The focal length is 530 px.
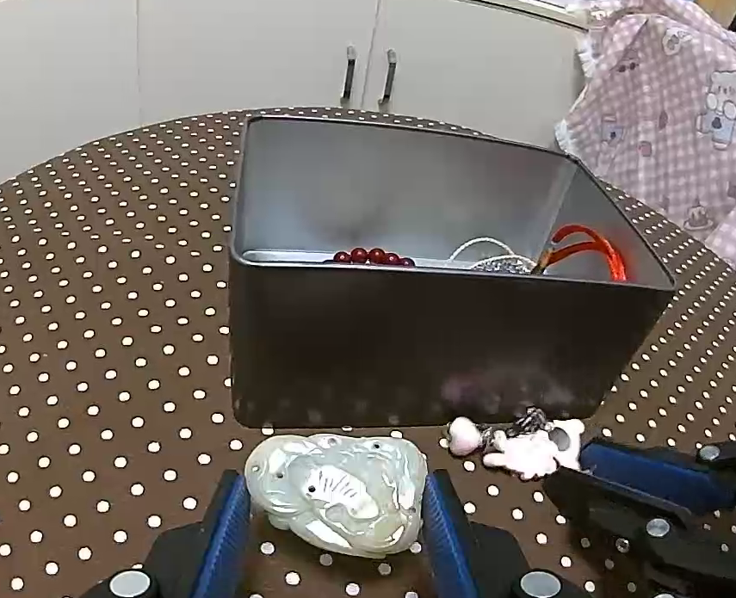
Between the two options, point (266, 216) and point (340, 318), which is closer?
point (340, 318)

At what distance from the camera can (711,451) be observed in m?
0.142

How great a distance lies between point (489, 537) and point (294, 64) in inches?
32.84

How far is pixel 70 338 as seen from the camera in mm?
179

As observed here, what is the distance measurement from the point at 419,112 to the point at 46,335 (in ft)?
2.717

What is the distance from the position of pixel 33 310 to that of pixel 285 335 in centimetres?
12.1

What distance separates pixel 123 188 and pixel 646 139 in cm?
86.5

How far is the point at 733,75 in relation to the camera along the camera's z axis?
62.3cm

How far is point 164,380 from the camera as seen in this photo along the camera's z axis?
0.567 feet

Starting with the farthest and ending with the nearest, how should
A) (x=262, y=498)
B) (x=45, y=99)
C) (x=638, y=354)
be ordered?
(x=45, y=99) > (x=638, y=354) > (x=262, y=498)

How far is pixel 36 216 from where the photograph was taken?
0.230 meters

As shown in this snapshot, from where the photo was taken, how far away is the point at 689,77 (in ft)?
2.335

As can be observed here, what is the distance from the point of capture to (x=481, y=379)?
0.548 feet

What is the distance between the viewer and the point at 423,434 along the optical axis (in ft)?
0.579

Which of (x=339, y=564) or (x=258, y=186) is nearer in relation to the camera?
(x=339, y=564)

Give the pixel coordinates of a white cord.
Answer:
(484, 249)

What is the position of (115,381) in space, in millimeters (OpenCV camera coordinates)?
(-87, 27, 169)

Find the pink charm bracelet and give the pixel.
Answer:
(513, 444)

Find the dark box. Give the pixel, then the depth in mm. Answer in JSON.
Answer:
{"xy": [446, 346], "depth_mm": 153}

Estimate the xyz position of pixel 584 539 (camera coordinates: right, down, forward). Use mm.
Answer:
(73, 77, 153)
